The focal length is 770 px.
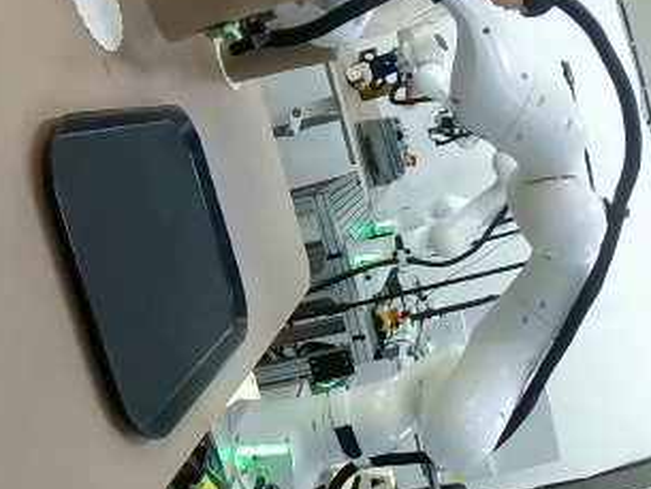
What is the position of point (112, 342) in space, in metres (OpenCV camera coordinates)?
(-0.166, 0.077, 0.586)

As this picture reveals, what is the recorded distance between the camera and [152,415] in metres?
0.62

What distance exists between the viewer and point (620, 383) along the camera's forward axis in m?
3.51

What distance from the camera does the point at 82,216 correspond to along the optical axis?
572mm

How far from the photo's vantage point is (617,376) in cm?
351.0

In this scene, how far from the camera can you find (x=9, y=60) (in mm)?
515

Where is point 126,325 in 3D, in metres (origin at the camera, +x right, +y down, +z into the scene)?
(-0.162, 0.067, 0.619)

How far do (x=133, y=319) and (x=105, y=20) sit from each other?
0.30 meters

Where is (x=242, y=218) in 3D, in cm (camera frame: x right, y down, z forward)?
(-11.4, -3.5, 106.1)

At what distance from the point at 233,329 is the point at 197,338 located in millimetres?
106

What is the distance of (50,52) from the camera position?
0.59 metres

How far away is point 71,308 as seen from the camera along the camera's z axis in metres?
0.53

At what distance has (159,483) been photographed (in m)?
0.60

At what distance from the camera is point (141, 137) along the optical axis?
0.75 metres

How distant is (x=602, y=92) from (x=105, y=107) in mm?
3109

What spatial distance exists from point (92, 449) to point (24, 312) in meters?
0.11
